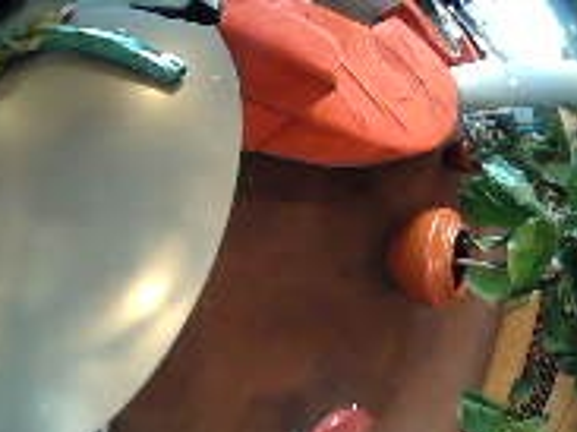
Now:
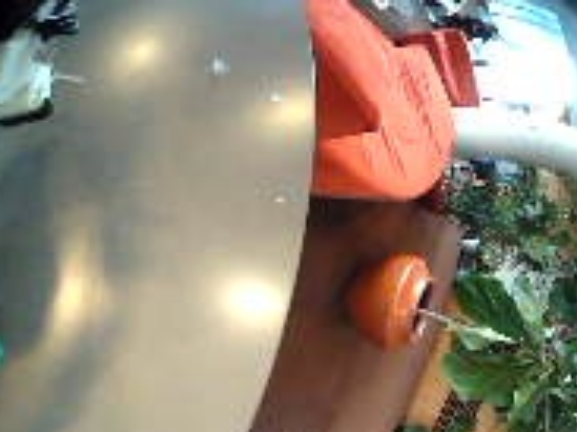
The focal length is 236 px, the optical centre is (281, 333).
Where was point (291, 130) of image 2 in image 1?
[219, 89]
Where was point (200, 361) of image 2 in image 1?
[187, 173]
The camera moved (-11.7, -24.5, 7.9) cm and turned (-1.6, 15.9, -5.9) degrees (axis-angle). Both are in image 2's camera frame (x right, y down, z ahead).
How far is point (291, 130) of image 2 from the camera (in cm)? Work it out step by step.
Match in image 1: (219, 89)
Lens distortion: too large to triangulate
Estimated depth ≈ 11.5 cm
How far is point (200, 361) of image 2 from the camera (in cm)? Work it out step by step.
Match in image 1: (187, 173)
Lens distortion: too large to triangulate
Estimated depth ≈ 13.3 cm
